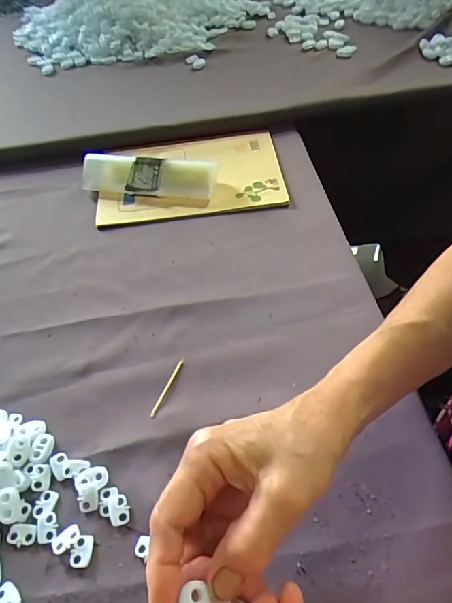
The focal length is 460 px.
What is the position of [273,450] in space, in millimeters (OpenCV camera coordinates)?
(23, 72, 222)

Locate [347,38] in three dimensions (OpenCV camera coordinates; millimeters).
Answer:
(183, -397, 691)

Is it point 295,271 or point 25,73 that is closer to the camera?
point 295,271

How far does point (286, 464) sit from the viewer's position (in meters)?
0.22

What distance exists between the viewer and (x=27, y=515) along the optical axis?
30.9cm

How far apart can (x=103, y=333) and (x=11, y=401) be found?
0.294 ft

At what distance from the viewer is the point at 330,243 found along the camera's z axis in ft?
1.45

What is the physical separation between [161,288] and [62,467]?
0.576ft

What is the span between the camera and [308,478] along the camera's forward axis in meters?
0.21

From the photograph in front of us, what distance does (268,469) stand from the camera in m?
0.22

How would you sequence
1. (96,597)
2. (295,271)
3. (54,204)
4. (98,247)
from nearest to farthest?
(96,597) → (295,271) → (98,247) → (54,204)

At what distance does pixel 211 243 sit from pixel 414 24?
1.735ft

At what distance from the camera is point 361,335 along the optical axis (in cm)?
37.5

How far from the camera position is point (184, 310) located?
41.1cm

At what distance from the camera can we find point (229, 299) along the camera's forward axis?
16.39 inches

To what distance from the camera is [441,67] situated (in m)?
0.62

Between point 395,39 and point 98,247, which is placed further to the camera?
point 395,39

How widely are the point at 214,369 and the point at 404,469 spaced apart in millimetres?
154

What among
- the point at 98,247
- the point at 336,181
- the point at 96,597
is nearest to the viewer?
the point at 96,597

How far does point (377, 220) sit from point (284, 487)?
24.43 inches

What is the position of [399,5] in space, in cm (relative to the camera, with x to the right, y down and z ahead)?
(28.4, -48.4, 74.9)

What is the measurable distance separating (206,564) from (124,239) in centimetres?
33.3

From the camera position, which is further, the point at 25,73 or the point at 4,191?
the point at 25,73
